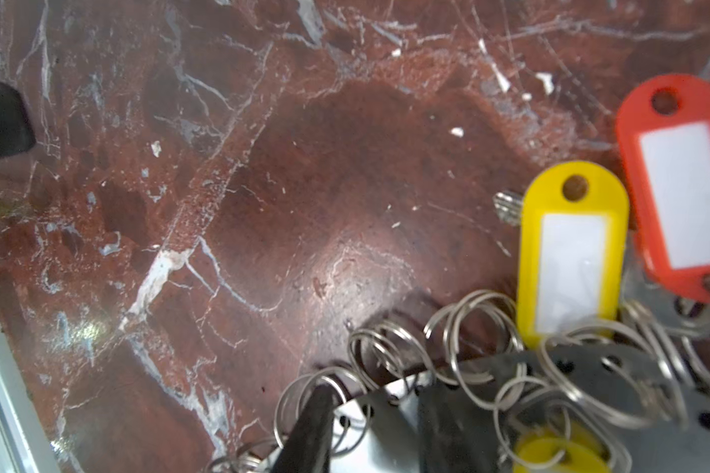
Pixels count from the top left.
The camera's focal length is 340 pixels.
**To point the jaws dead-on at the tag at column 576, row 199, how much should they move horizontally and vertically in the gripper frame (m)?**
0.052 meters to the right / 0.051 meters up

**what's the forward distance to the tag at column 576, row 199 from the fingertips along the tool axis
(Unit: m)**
0.014 meters

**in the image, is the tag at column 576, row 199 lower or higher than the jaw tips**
higher

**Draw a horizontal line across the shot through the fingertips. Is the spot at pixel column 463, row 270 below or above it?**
above

